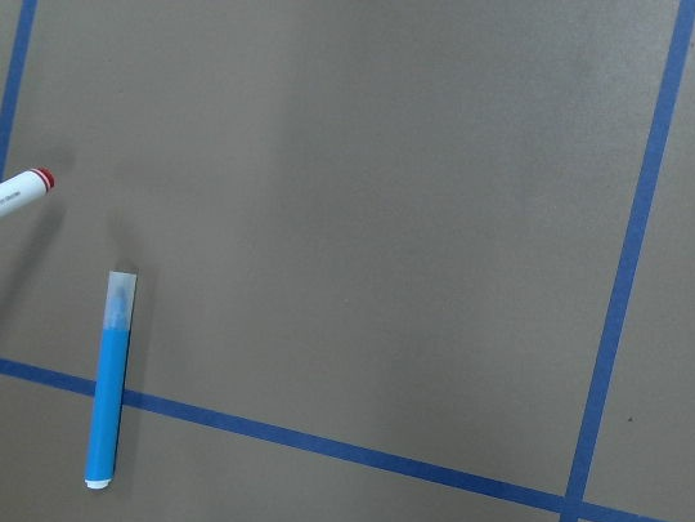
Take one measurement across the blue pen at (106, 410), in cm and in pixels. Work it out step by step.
Real size: about 13.2 cm
Endpoints: (97, 488), (123, 272)
Apparent size = sqrt((123 - 97)^2 + (488 - 272)^2) = 218 px
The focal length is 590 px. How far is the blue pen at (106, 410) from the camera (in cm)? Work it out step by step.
Depth = focal length * real size / apparent size = 590 * 13.2 / 218 = 35.7 cm
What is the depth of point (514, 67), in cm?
34.8
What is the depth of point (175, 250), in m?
0.37
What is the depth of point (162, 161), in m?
0.37
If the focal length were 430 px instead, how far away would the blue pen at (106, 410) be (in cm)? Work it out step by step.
Depth = focal length * real size / apparent size = 430 * 13.2 / 218 = 26.0 cm
